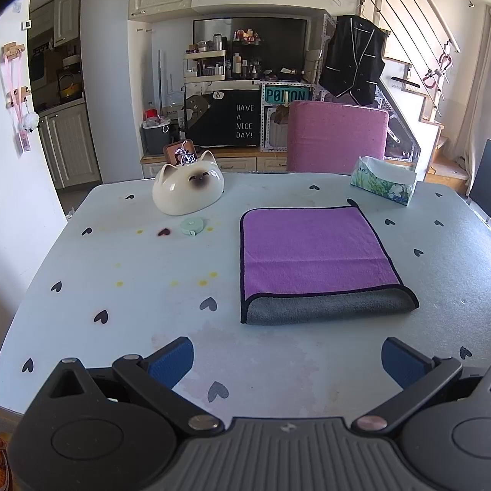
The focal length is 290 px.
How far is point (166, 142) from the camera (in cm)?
204.1
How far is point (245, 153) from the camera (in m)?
2.126
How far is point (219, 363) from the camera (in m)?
0.372
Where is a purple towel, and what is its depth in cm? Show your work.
Pixel: (310, 264)
Endpoints: (241, 267), (391, 262)
Apparent size = √((391 - 241)² + (267 - 262)²) = 150 px
Actual size ≈ 29.1 cm
Distance = focal length · actual size / apparent size = 290 · 29.1 / 150 = 56.3 cm
